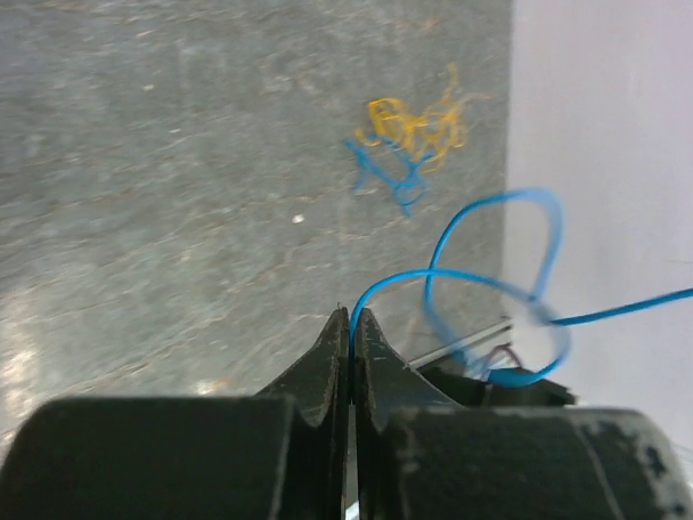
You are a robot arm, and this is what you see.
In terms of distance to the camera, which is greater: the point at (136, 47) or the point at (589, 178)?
the point at (589, 178)

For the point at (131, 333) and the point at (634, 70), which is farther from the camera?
the point at (634, 70)

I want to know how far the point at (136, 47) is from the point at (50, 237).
about 0.110 m

